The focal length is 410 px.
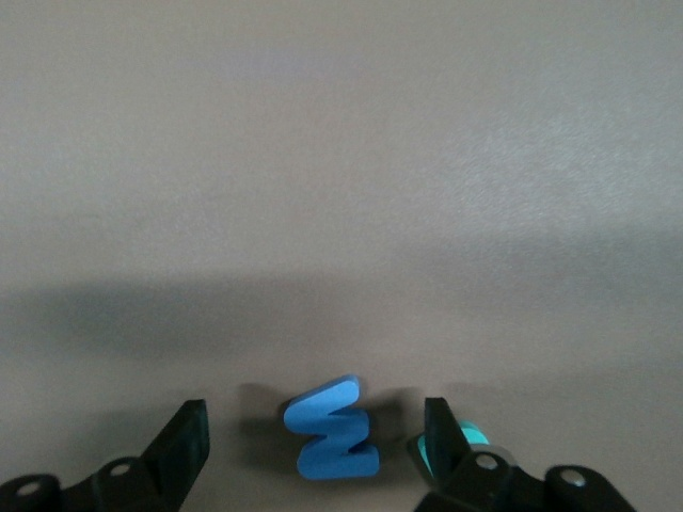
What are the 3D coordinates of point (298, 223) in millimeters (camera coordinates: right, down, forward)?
(-19, -14, 169)

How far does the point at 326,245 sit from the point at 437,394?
0.248ft

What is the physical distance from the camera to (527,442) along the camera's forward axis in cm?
16.6

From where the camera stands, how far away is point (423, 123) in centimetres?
16.6

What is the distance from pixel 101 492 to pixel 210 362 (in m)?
0.076

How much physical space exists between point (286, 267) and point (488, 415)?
4.01 inches

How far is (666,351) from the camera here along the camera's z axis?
16.3cm

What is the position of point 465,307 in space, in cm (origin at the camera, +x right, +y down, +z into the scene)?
(4.9, 2.0, 16.6)

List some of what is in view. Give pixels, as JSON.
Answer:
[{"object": "teal letter", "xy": [471, 436]}]

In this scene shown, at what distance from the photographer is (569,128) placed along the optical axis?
0.163 metres

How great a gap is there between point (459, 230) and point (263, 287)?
83 mm

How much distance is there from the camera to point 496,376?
0.166 metres

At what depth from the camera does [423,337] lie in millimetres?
168

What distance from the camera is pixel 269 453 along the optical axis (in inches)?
6.78

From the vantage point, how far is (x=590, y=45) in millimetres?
162
